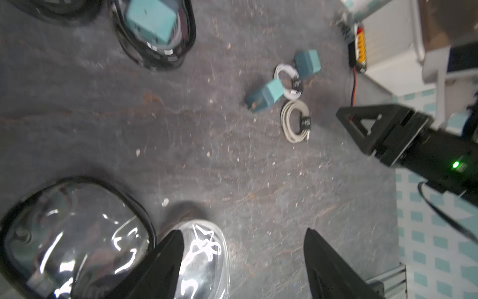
est. length of the teal charger seen at (263, 99): 6.0 centimeters.
the teal charger seen at (263, 99) width estimate: 2.7 centimeters.
